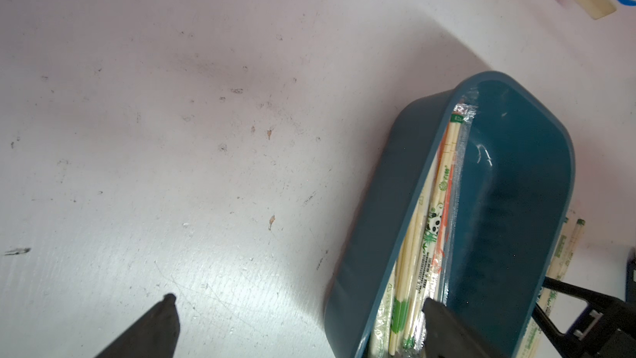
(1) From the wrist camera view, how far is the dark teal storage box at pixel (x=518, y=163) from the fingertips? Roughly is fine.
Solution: 0.27 metres
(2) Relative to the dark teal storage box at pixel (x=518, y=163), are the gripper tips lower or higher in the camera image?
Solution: lower
